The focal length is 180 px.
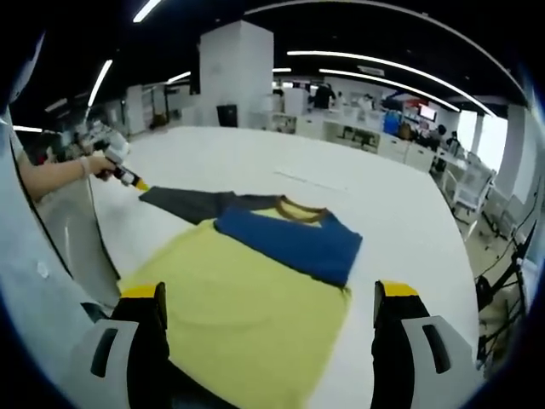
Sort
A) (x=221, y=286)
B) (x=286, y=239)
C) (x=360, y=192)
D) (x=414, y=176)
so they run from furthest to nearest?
(x=414, y=176) → (x=360, y=192) → (x=286, y=239) → (x=221, y=286)

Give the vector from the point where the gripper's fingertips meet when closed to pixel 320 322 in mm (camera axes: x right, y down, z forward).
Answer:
(65, 120, 92)

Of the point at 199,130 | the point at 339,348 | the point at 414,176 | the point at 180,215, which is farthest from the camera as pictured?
the point at 199,130

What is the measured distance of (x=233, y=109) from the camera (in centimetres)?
260.4

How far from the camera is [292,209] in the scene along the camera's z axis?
1.484 feet

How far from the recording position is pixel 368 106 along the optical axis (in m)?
4.46

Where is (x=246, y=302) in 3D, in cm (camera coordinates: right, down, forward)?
(-3.5, 15.3, 25.0)

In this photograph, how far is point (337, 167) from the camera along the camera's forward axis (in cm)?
70.9

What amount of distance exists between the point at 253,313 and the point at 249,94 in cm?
318.6

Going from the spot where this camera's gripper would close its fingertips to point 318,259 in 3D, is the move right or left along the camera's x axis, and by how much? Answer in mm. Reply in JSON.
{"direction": "right", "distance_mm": 80}

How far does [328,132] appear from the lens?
8.173ft

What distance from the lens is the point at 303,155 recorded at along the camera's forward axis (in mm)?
814

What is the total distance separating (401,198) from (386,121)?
199.7 cm

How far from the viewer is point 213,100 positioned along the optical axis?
2794 millimetres

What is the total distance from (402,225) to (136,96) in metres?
7.90

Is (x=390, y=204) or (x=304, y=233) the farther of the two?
(x=390, y=204)

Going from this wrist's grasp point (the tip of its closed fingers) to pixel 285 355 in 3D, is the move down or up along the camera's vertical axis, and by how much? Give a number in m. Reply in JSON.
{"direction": "down", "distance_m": 0.147}

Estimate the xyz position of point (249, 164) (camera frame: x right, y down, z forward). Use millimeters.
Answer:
(-79, -158, 705)

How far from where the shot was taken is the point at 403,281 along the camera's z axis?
0.26 meters

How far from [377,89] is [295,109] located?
631.8 cm

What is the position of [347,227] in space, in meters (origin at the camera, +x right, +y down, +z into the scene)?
(0.183, 0.055, 0.394)

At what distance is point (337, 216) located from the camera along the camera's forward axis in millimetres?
439

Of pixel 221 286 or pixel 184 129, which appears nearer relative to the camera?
pixel 221 286

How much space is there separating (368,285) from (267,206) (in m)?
0.30

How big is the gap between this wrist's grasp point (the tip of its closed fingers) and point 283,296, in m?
0.16

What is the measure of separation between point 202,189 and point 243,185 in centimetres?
13.2

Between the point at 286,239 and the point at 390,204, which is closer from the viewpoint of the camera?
the point at 286,239
